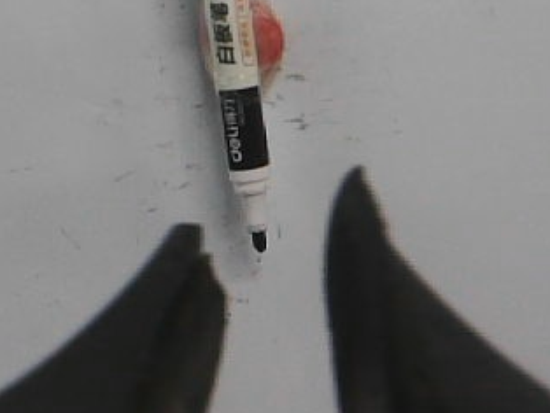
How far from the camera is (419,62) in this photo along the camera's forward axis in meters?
0.309

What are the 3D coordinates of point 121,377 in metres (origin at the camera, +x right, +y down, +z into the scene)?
(-0.014, 0.015, 0.081)

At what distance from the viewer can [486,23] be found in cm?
30.5

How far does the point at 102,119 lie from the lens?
32.1 cm

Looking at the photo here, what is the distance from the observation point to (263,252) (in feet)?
1.079

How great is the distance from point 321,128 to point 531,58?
0.263 feet

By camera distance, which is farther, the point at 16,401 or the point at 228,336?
the point at 228,336

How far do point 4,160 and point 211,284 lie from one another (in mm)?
234

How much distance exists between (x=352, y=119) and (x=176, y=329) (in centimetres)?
23.0

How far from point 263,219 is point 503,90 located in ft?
0.325

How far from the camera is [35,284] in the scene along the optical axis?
0.336m

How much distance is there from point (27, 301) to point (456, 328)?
269mm

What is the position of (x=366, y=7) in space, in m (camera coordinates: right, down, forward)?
(0.034, -0.072, 0.306)

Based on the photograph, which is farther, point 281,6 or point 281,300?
point 281,300

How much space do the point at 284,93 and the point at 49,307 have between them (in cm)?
12.2

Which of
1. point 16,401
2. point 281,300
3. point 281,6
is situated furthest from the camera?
point 281,300

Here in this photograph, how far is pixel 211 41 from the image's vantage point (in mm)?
288

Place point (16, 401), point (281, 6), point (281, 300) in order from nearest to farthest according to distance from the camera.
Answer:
point (16, 401) → point (281, 6) → point (281, 300)

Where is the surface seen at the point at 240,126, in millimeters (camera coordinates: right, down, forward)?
(-12, -27, 292)

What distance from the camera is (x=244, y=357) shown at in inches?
13.31

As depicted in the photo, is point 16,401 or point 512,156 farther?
point 512,156

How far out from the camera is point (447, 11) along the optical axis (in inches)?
11.98

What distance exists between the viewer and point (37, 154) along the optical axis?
12.80 inches
